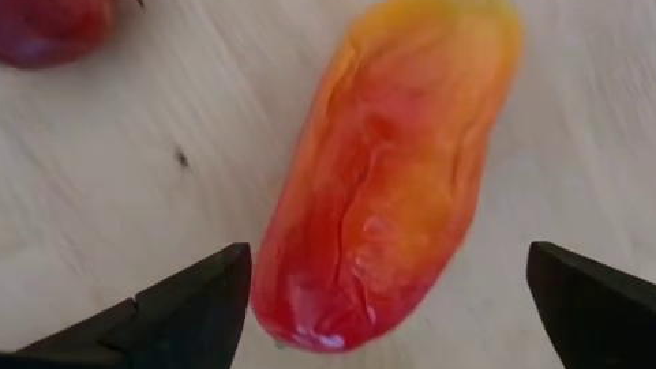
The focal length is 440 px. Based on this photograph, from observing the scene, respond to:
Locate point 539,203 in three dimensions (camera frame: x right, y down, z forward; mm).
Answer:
(84, 8, 171)

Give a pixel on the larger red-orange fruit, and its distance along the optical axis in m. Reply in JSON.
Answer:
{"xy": [383, 169], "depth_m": 0.124}

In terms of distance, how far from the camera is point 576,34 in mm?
159

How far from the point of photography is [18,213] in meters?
0.166

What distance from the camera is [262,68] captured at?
158 mm

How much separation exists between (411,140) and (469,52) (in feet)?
0.097

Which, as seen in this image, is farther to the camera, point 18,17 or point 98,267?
point 98,267

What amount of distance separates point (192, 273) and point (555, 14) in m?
0.153

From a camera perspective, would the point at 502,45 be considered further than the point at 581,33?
No

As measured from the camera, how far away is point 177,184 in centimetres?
16.5

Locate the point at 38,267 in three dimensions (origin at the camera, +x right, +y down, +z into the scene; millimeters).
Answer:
(-109, 32, 170)

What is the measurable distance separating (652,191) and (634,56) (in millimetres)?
54

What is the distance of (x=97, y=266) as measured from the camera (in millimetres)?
170

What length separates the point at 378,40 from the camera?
0.408ft

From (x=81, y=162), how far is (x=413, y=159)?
0.120 metres

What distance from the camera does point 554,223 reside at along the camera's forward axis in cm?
17.3

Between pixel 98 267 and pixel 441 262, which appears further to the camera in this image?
pixel 98 267

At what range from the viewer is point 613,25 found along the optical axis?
0.521ft
